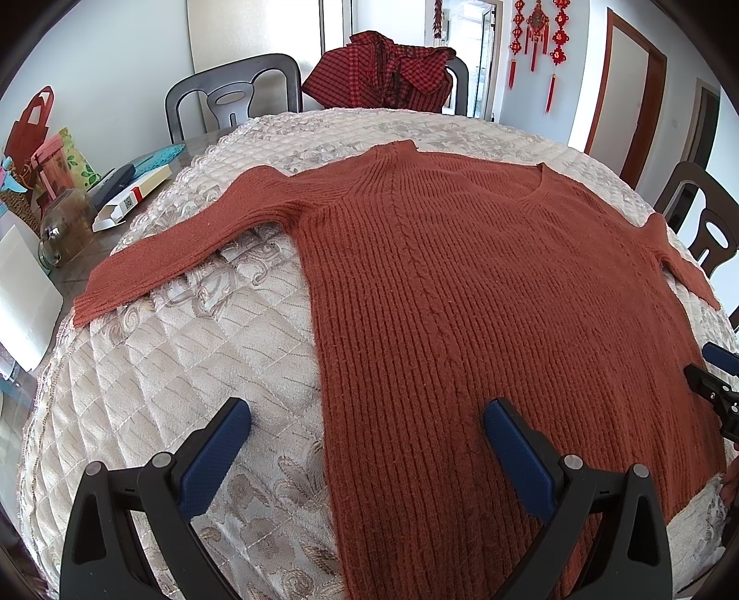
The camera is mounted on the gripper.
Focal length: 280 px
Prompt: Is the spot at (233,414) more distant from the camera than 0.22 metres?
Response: no

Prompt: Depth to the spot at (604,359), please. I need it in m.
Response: about 0.114 metres

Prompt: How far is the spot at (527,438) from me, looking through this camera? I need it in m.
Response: about 0.074 metres

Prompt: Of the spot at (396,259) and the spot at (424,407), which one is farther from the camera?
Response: the spot at (396,259)

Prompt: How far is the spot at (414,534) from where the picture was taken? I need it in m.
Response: about 0.076 metres

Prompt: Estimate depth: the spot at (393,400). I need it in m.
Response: about 0.109 metres

